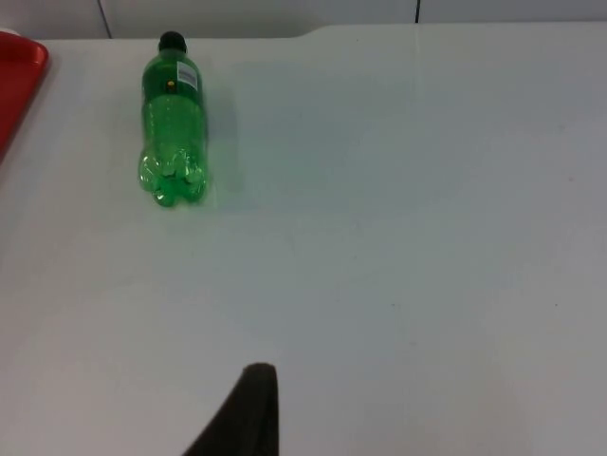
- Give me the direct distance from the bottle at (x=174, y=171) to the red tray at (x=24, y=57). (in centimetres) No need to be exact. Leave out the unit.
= 33
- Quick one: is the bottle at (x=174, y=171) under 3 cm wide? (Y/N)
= N
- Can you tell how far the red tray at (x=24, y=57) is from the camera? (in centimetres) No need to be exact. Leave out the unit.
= 70
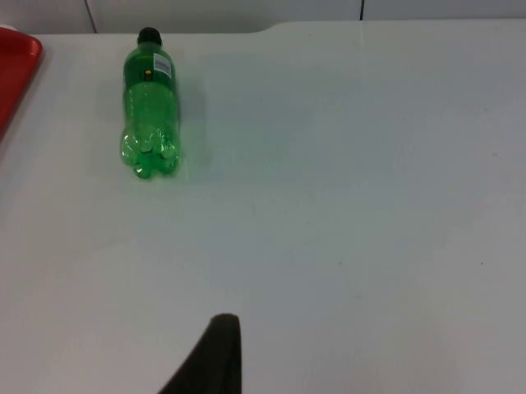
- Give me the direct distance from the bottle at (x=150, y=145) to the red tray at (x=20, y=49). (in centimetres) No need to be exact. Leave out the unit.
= 33
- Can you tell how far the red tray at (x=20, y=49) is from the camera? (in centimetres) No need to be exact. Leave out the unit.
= 70
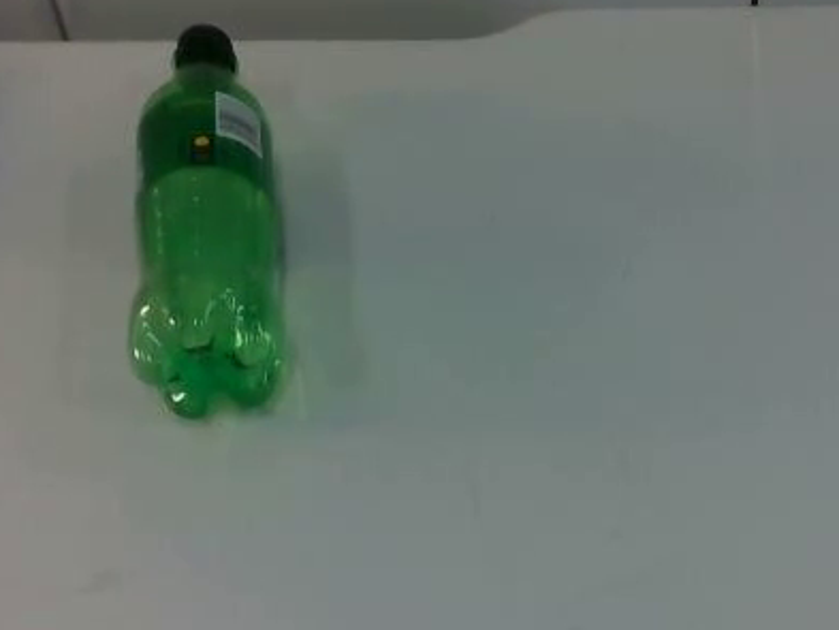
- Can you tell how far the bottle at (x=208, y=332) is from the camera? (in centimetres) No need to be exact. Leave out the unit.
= 51
